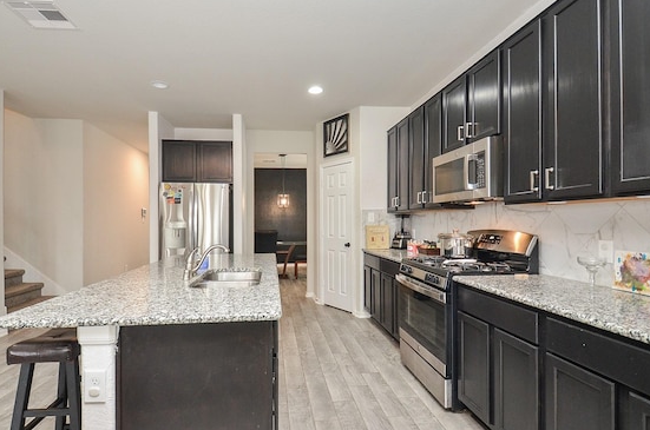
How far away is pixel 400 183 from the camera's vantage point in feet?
14.4

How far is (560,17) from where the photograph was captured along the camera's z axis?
1.99 metres

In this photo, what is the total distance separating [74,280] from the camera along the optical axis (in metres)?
5.29

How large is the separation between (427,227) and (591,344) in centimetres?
297

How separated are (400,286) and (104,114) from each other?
461cm

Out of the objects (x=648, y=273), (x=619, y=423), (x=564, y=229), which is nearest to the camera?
(x=619, y=423)

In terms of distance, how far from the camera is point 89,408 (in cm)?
130

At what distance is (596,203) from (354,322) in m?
3.01

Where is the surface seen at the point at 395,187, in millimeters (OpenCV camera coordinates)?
(846, -321, 4583)

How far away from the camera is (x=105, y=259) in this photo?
6087mm

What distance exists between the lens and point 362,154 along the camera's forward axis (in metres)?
4.93

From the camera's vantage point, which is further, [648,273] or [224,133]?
[224,133]

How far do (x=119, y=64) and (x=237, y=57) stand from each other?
1.14m

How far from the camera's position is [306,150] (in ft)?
20.4

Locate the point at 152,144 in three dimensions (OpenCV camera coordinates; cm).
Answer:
(-237, -97, 506)

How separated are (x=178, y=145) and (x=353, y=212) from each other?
267cm

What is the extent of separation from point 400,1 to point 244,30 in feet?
3.74

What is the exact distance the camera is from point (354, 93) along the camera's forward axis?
14.4ft

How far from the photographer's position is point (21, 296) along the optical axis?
4.69m

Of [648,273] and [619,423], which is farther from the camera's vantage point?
[648,273]

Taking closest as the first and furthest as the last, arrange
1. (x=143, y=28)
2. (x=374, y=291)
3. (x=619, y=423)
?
(x=619, y=423)
(x=143, y=28)
(x=374, y=291)

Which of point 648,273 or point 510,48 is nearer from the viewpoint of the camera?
point 648,273

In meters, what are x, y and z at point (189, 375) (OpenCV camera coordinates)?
(-0.53, 0.63, 1.41)
